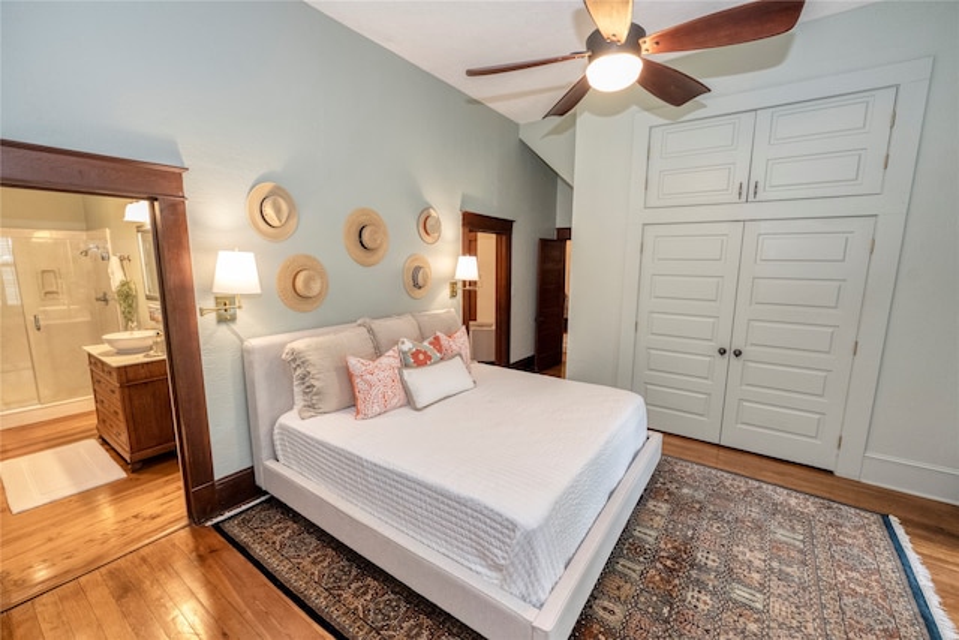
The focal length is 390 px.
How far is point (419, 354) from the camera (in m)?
2.619
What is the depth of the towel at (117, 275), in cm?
369.1
